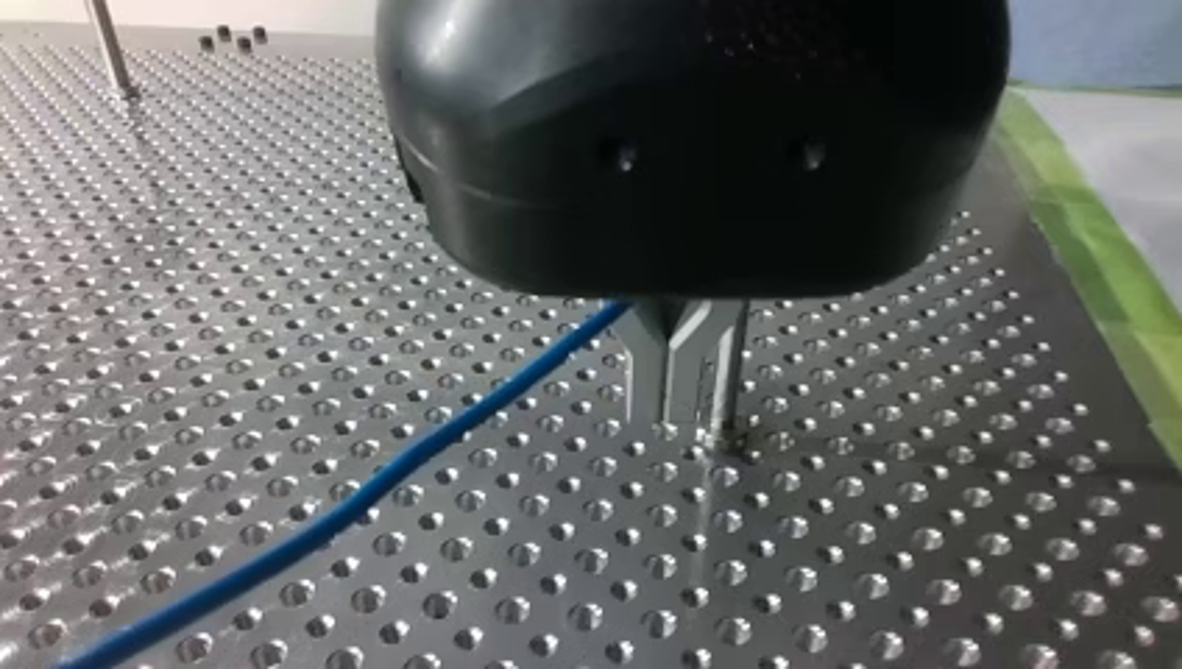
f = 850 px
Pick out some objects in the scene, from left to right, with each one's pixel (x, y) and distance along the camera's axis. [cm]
metal post: [110, 54]; 53.8 cm
blue cable: [135, 634]; 22.3 cm
metal post: [723, 433]; 28.7 cm
green tape: [1141, 324]; 35.8 cm

